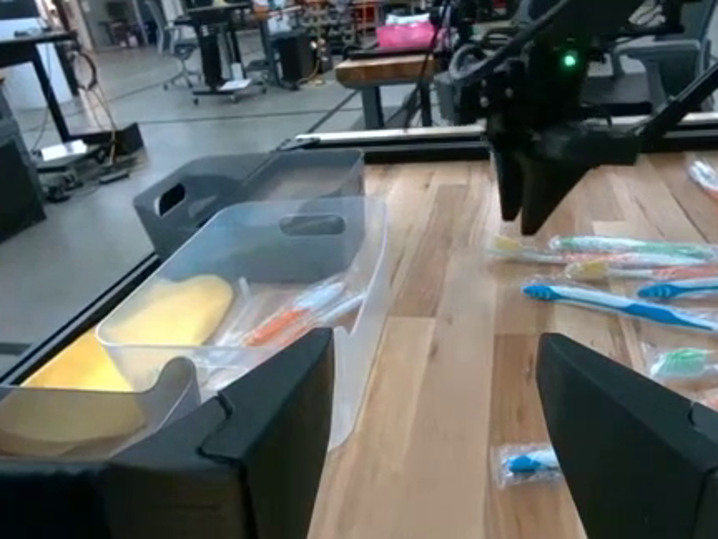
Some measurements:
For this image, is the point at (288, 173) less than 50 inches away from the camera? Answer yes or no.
yes
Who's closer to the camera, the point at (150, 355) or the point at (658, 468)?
the point at (658, 468)
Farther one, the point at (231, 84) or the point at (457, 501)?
the point at (231, 84)
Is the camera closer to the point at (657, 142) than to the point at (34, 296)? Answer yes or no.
yes
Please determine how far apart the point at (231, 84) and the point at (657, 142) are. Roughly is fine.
~186 inches
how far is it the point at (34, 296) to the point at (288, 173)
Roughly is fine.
~95 inches
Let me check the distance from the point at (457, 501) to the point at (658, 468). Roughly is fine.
~9 inches
